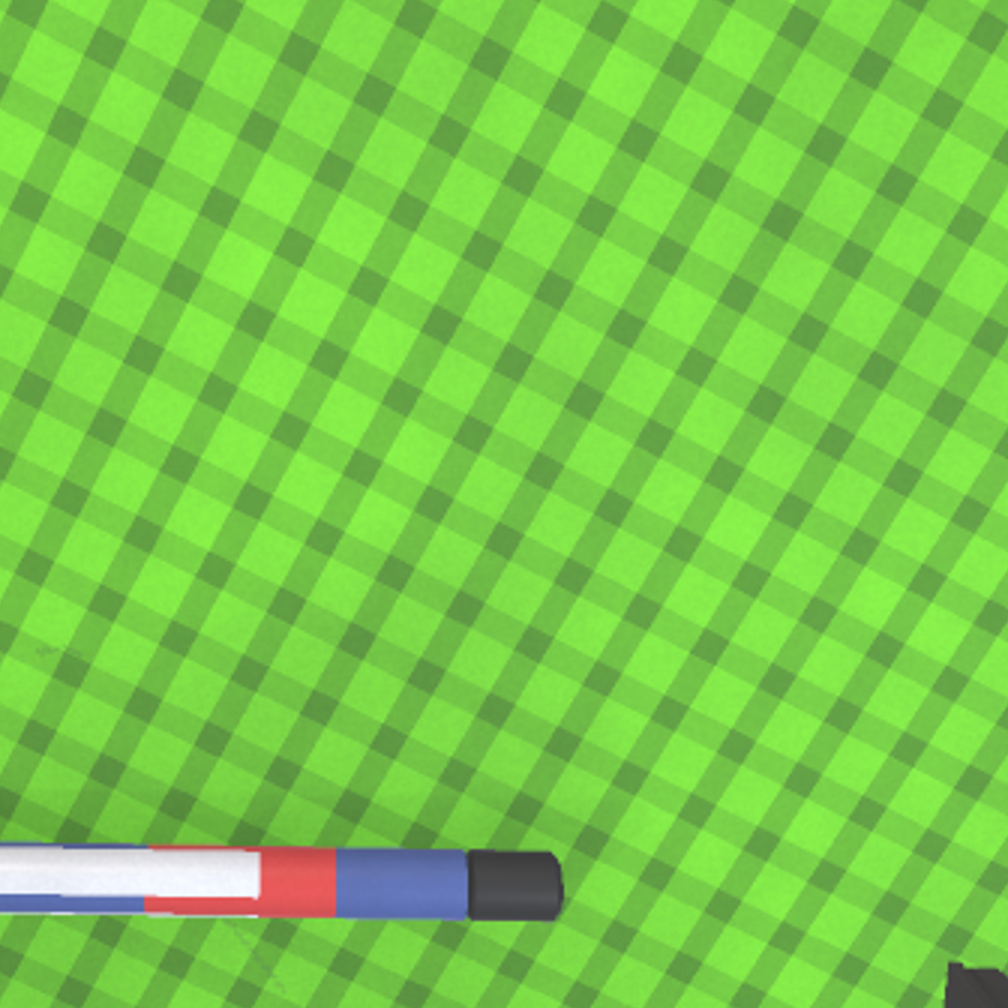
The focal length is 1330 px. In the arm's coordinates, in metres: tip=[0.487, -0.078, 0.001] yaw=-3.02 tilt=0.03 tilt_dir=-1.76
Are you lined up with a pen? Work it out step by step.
Pen: at (109, 880)
Going straight down, the gripper lands at: (288, 655)
Offset right in the image: about -0.025 m
Offset up in the image: about -0.028 m
Image right, in the arm's axes = (cos(yaw), sin(yaw)) = (cos(-3.02), sin(-3.02)) = (-0.993, -0.121)
Image up, in the arm's axes = (-sin(yaw), cos(yaw)) = (0.121, -0.993)
Move = offset right * image right + offset up * image up = -0.025 * (-0.993, -0.121) + (-0.028) * (0.121, -0.993) = (0.021, 0.031) m
Target = tip + move = (0.487, -0.078) + (0.021, 0.031) = (0.508, -0.047) m
Distance to move = sqrt(0.021^2 + 0.031^2) = 0.037 m
Lined up (within 0.02 m)? 0.037 >= 0.02, so no
